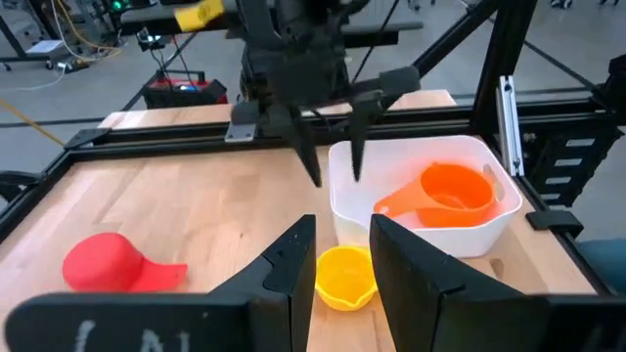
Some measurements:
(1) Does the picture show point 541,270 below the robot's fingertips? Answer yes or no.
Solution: Yes.
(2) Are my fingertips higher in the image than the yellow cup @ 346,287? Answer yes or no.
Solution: Yes.
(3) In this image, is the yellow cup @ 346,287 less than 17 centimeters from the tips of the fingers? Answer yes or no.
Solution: No.
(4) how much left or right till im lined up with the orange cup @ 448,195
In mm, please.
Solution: About 155 millimeters to the right, I think.
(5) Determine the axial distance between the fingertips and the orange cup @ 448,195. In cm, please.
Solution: Approx. 26.8 centimeters.
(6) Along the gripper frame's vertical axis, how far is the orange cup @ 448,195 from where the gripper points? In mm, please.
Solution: You'd move 98 millimeters down.
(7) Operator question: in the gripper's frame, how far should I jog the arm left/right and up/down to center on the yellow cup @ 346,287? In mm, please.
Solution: It's 21 millimeters to the right and 162 millimeters down.
